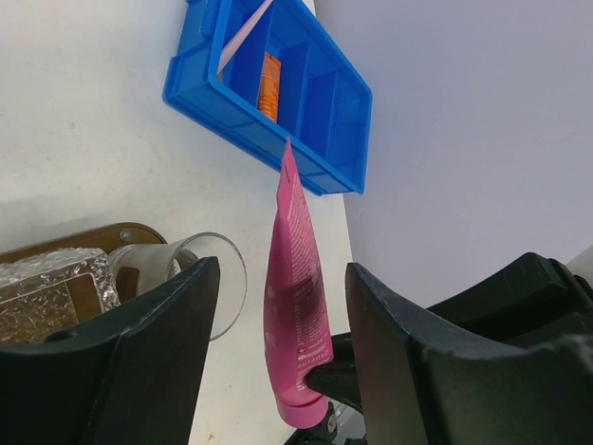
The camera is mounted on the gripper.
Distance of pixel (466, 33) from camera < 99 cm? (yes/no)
Yes
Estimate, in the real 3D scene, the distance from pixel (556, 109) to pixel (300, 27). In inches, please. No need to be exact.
roughly 16 in
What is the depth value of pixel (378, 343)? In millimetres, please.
90 mm, roughly.
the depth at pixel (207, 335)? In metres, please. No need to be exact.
Looks like 0.13 m.
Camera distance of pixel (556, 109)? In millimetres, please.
Pixel (556, 109) sits about 553 mm away.
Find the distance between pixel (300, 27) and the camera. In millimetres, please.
About 534 mm.
